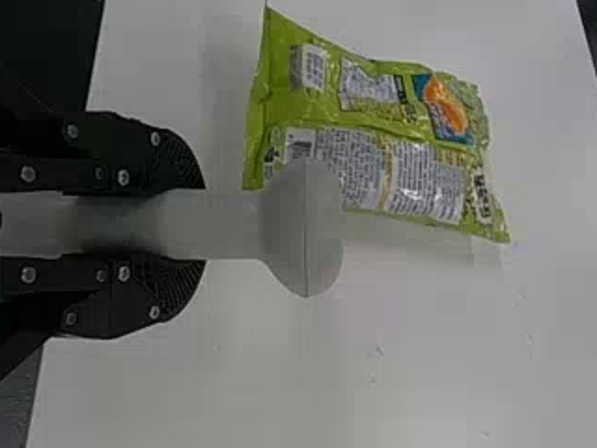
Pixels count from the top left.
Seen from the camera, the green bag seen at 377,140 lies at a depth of 11.8 in.
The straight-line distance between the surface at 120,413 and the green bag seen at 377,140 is 9.6 in.
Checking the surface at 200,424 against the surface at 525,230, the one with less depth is the surface at 200,424.
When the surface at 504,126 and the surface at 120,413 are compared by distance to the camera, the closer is the surface at 120,413.
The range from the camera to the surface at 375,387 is 11.8 in.
